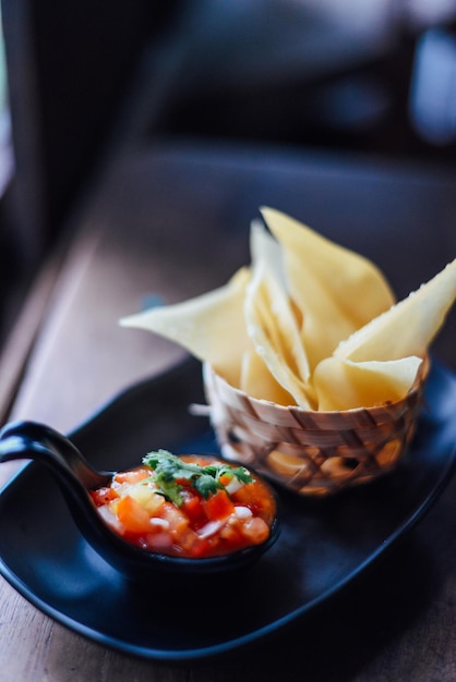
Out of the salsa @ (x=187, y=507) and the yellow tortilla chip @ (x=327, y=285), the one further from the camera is the yellow tortilla chip.
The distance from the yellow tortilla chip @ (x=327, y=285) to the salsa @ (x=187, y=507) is 185 mm.
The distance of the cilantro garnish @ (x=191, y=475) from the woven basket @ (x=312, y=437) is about 77 mm.
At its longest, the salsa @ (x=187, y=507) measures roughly 81 mm.
